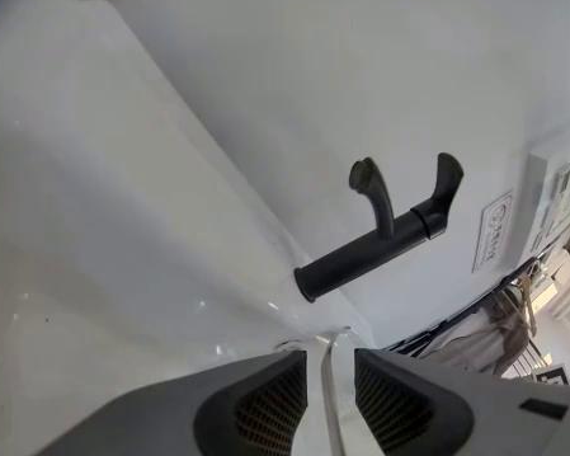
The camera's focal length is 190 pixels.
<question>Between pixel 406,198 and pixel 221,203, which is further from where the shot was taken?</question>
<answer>Pixel 406,198.</answer>
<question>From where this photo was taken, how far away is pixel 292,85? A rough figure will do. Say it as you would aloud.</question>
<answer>Nineteen centimetres.</answer>
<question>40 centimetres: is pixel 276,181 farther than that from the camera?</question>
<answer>No.</answer>
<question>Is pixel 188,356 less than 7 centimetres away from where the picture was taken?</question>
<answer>No.</answer>
